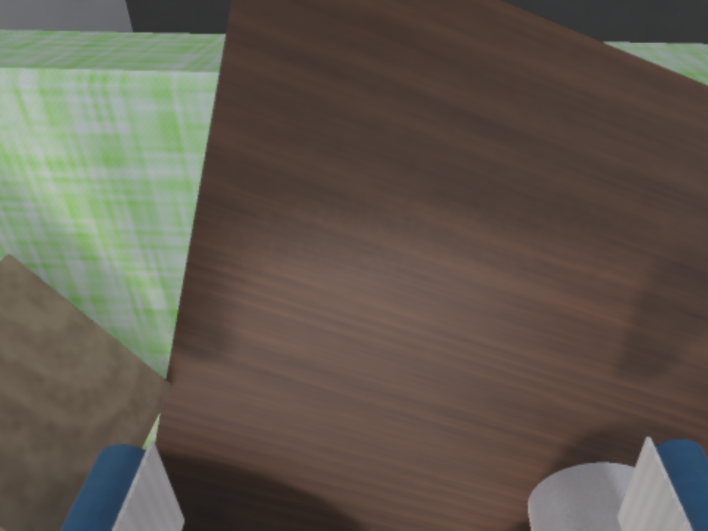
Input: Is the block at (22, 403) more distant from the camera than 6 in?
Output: nope
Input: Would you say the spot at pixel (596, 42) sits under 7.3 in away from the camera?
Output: yep
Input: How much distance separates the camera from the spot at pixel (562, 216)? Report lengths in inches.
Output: 3.6 in
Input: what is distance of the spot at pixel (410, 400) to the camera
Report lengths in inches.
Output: 4.7 in
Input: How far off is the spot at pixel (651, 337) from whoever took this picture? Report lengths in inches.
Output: 4.1 in
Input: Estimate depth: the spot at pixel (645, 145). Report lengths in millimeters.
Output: 84 mm
